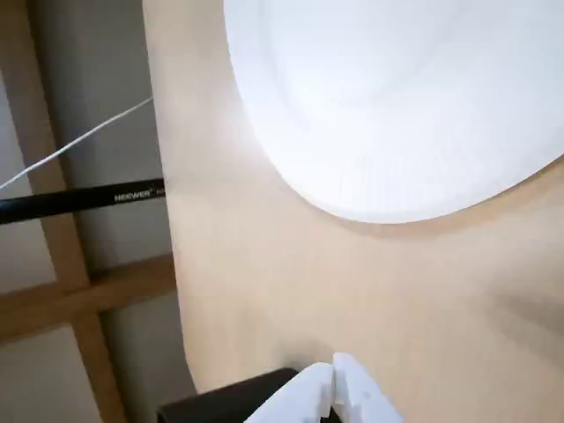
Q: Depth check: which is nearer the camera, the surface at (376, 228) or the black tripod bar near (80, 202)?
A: The surface at (376, 228).
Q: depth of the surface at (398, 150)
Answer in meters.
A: 0.115 m.
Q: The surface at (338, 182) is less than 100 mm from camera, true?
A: Nope.
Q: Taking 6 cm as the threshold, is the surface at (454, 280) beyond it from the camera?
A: Yep.
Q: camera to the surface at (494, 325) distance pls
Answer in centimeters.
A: 10.8 cm.
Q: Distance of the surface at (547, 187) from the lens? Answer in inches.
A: 3.4 in.
